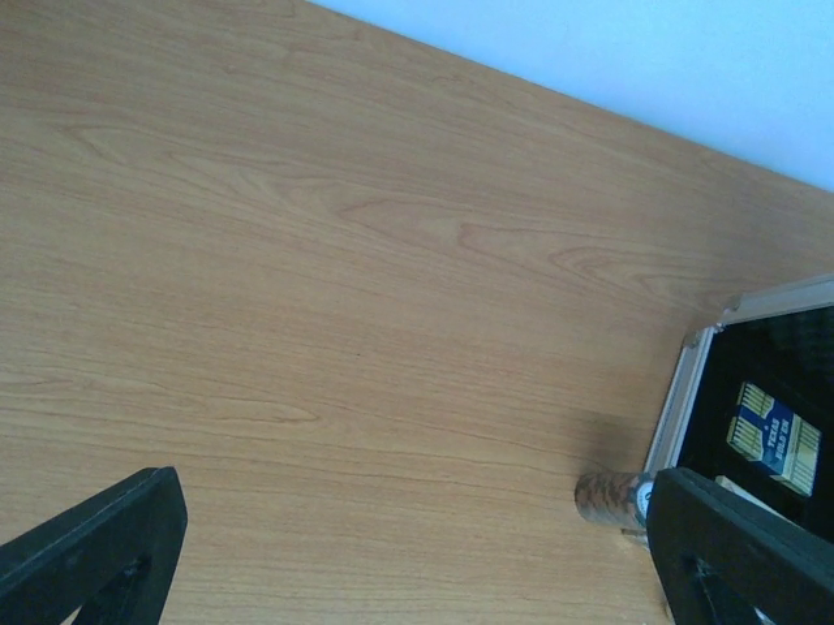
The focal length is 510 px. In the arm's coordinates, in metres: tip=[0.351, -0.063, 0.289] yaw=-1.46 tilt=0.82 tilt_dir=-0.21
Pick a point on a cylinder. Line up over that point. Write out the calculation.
Cylinder: pixel (610, 498)
Spot straight below the gripper: (284, 493)
Gap right in the picture ~ 0.228 m
Gap up in the picture ~ -0.003 m
Picture right, in the arm's axes = (cos(yaw), sin(yaw)) = (cos(-1.46), sin(-1.46)) = (0.111, -0.994)
Picture up, in the arm's axes = (-sin(yaw), cos(yaw)) = (0.994, 0.111)
Move = gap right * picture right + gap up * picture up = 0.228 * (0.111, -0.994) + (-0.003) * (0.994, 0.111) = (0.022, -0.227) m
New position = tip + move = (0.351, -0.063) + (0.022, -0.227) = (0.373, -0.290) m
Length of the move = sqrt(0.022**2 + (-0.227)**2) = 0.228 m
Lined up already (within 0.02 m)? 0.228 >= 0.02, so no
